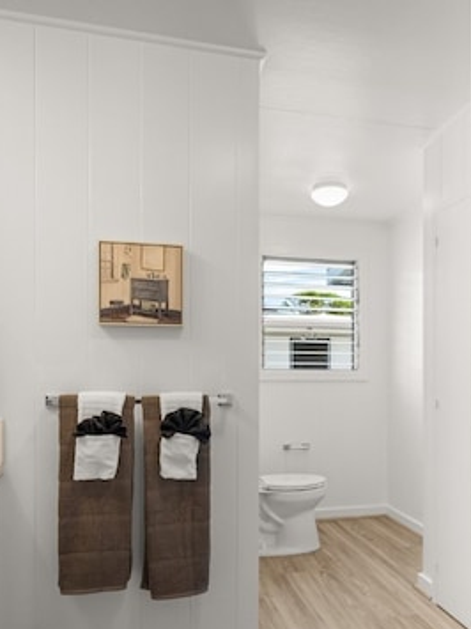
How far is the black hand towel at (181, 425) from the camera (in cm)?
184.6
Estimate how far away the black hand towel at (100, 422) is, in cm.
177.1
